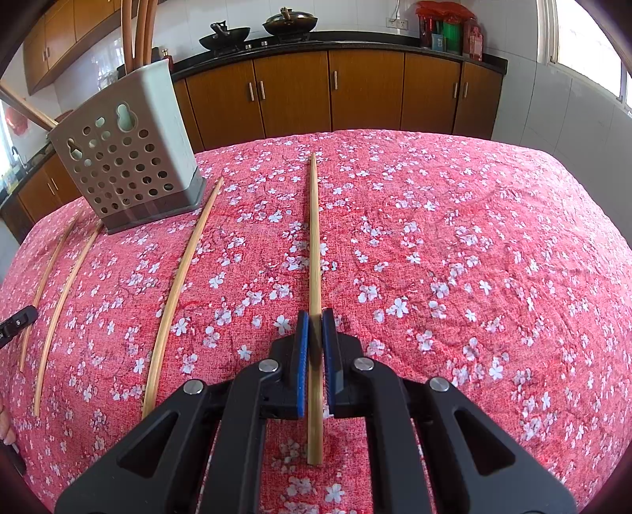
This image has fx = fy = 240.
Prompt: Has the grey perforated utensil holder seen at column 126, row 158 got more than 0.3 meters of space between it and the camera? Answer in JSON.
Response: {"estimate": false}

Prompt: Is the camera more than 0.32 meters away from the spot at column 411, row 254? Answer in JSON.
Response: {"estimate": false}

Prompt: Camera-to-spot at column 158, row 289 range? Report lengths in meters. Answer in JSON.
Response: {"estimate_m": 0.152}

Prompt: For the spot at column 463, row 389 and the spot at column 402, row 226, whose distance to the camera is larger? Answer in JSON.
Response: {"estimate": "spot at column 402, row 226"}

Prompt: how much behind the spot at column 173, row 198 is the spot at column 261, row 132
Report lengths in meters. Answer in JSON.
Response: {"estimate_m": 1.054}

